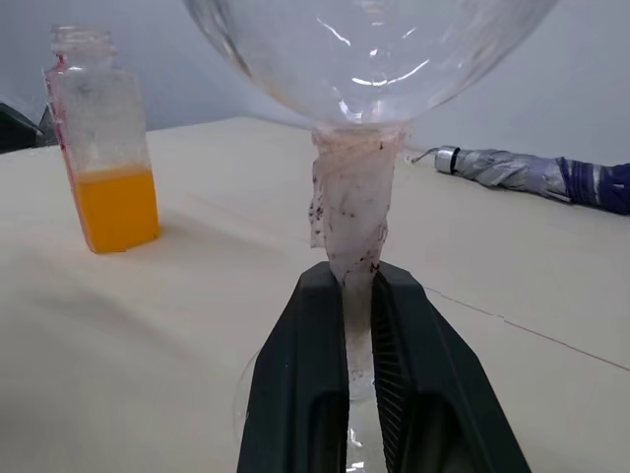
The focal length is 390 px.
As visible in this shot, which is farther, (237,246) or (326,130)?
(237,246)

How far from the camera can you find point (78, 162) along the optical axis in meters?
0.282

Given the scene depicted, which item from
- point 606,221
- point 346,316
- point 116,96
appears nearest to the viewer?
point 346,316

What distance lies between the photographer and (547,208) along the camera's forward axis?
436 millimetres

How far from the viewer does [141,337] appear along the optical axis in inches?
8.67

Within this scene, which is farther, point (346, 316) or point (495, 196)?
point (495, 196)

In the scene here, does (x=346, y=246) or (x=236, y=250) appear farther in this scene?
(x=236, y=250)

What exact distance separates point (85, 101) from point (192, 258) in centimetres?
13.7

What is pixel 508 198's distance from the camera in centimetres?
46.1

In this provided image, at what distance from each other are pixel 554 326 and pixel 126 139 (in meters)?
0.333

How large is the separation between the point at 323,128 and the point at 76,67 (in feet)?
0.925

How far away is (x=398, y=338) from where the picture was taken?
0.220ft

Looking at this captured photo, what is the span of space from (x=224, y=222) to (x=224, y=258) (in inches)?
2.87

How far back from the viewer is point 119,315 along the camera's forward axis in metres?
0.237

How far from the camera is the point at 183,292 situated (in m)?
0.263

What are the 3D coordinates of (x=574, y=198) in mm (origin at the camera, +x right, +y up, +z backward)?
(303, 46, -444)

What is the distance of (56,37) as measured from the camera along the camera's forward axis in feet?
0.905

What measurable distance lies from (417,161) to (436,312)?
560mm

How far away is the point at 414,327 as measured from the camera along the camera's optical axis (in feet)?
0.225

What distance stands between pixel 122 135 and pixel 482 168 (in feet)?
1.364

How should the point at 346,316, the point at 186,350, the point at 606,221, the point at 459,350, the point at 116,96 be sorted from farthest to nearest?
the point at 606,221 > the point at 116,96 > the point at 186,350 > the point at 346,316 > the point at 459,350

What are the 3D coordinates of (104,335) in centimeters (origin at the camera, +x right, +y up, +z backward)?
(-11.8, -5.6, -22.0)

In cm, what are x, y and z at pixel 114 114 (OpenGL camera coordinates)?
(-15.0, 9.4, -29.2)
